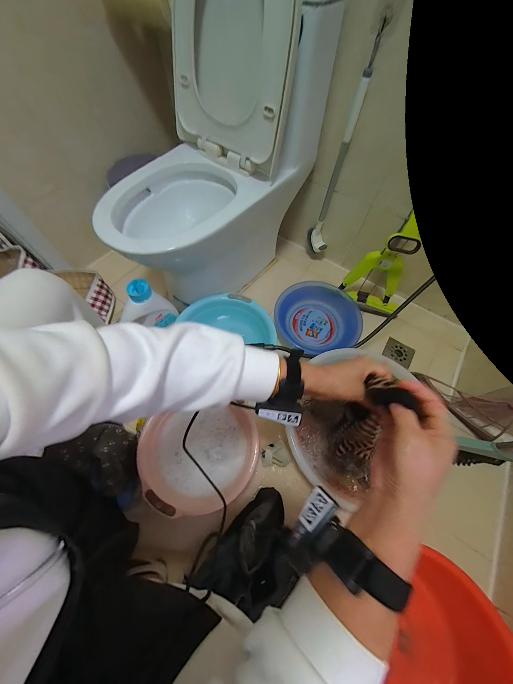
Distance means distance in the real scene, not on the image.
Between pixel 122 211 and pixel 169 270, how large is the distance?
0.671ft

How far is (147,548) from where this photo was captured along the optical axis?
557mm

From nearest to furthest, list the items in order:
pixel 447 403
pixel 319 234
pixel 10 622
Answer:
pixel 10 622
pixel 447 403
pixel 319 234

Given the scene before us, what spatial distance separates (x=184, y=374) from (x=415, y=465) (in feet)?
0.811

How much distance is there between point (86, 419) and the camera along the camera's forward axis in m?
0.208

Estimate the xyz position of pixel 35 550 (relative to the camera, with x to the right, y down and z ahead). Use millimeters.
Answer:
(-177, 167, 192)

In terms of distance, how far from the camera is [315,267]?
1.008 meters

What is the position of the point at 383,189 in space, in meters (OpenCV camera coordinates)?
(0.401, -0.484, 0.760)

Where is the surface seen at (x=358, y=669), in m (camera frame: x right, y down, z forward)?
(0.073, 0.233, 0.171)

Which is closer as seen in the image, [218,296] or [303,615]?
[303,615]

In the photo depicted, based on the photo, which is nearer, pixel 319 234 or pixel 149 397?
pixel 149 397

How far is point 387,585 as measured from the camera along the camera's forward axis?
192mm

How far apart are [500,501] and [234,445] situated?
2.333 ft

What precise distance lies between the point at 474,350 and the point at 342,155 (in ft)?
2.475

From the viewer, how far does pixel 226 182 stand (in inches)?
27.49

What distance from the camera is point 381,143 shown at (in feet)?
2.265

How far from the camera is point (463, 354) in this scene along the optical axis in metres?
0.808

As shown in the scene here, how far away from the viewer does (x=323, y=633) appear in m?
0.185

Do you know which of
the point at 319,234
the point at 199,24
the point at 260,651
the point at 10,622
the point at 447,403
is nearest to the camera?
the point at 10,622

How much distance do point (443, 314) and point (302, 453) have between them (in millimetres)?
741

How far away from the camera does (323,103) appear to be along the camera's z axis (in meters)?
0.643

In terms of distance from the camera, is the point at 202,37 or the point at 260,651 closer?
the point at 260,651

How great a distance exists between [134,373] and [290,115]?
27.39 inches
